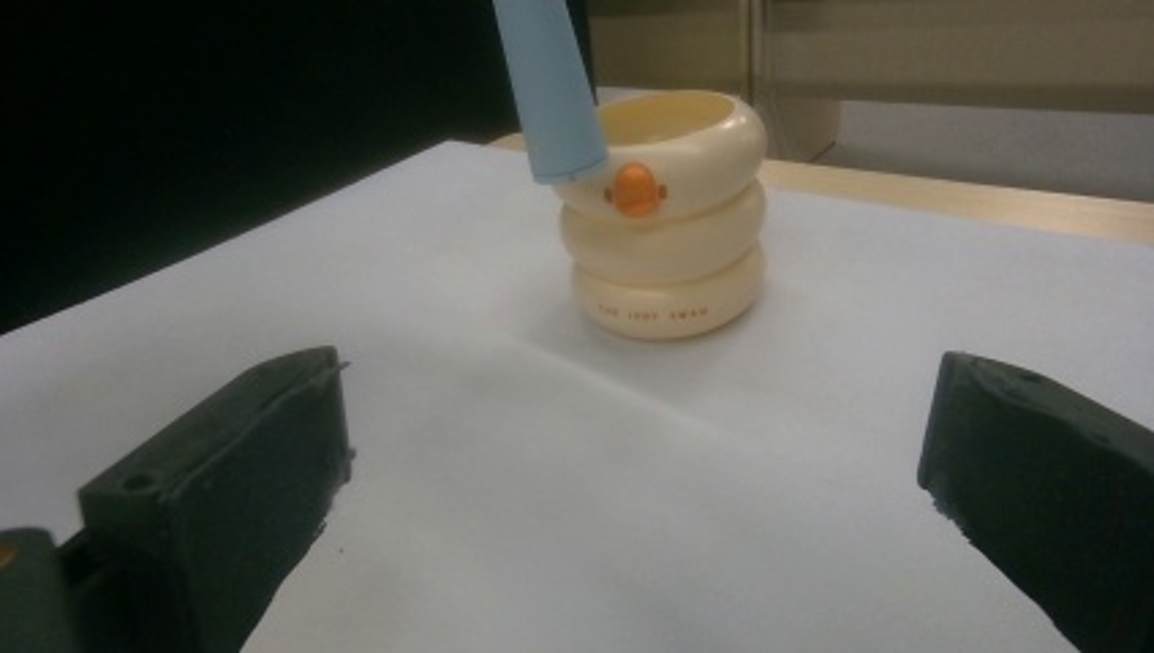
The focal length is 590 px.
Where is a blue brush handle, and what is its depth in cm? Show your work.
Pixel: (542, 55)
Opposite edges: (516, 95), (587, 77)
Span in pixels = √((587 − 516)² + (95 − 77)²) = 73 px
True span ≈ 2.6 cm
Distance from the camera = focal length × true span / span in pixels = 590 × 2.6 / 73 = 21.0 cm
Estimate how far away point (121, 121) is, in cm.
61.1
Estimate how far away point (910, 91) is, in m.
1.422
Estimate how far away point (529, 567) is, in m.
0.208
